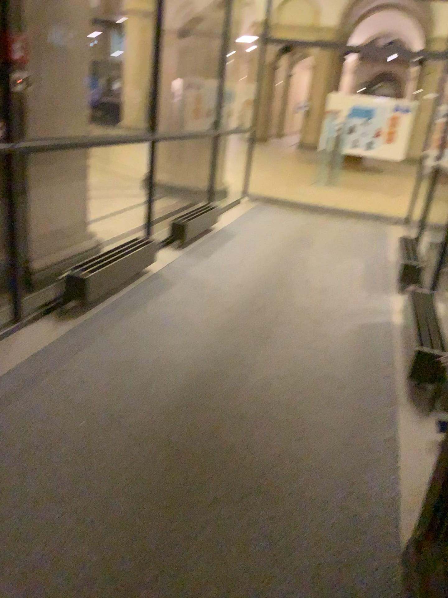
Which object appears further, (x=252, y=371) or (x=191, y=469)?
(x=252, y=371)

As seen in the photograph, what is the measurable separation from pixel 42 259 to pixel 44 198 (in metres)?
0.47

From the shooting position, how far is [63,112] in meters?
3.83

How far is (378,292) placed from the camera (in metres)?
4.58

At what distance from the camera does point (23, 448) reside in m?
2.20

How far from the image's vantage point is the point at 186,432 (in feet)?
7.97

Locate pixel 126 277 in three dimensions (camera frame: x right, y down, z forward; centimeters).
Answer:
(-80, -12, 407)

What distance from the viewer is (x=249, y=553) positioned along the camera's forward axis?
1.81m

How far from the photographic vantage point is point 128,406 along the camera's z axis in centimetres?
257

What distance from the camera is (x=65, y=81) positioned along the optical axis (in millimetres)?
3797

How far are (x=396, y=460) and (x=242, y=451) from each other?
754 mm

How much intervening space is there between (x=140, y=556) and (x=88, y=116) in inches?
141

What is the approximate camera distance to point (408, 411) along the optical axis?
281cm

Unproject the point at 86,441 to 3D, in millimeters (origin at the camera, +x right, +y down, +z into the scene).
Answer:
(-629, 685, 2279)

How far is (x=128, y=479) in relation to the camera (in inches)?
82.4

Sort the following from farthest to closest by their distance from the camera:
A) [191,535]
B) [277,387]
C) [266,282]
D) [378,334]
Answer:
[266,282] → [378,334] → [277,387] → [191,535]

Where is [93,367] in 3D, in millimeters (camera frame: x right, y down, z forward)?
(-759, 434, 2896)

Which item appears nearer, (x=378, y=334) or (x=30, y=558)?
(x=30, y=558)

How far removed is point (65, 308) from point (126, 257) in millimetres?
727

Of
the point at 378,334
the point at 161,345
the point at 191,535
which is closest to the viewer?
the point at 191,535

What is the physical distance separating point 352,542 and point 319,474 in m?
0.37

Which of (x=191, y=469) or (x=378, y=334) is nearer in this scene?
(x=191, y=469)

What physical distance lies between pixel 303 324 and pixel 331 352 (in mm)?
441
